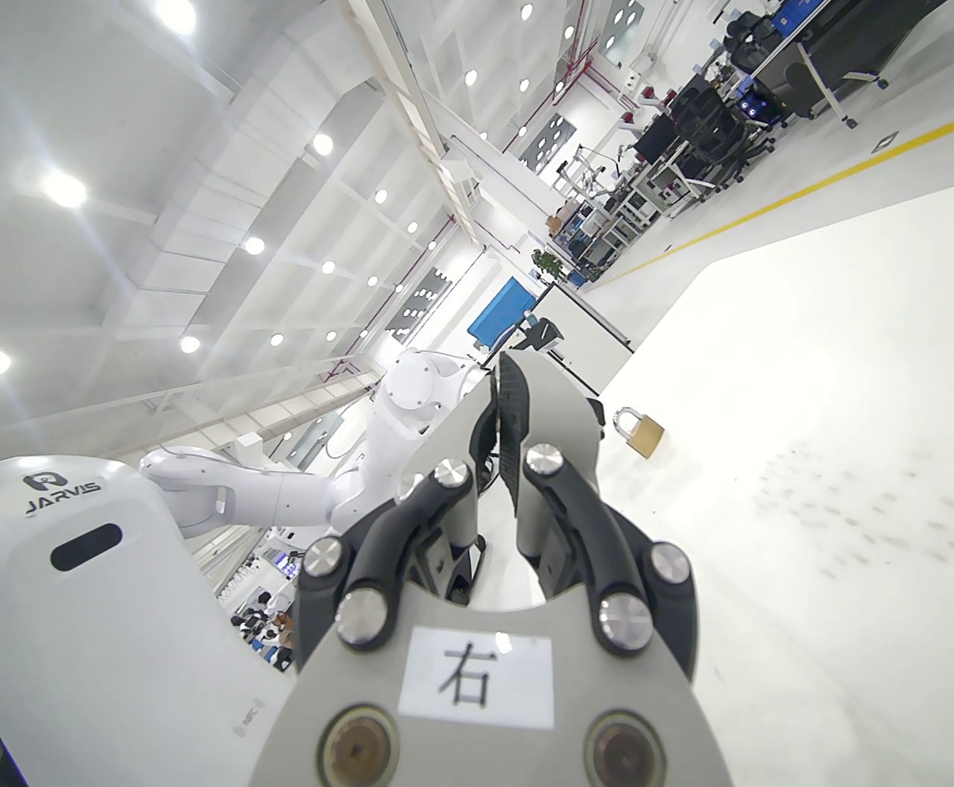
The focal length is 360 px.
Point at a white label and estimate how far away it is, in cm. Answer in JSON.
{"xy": [458, 676], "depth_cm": 5.0}
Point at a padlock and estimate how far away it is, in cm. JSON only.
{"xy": [647, 433], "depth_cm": 43.4}
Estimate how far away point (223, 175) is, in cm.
268.4
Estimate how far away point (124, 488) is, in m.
0.373
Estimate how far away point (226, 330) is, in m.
3.837
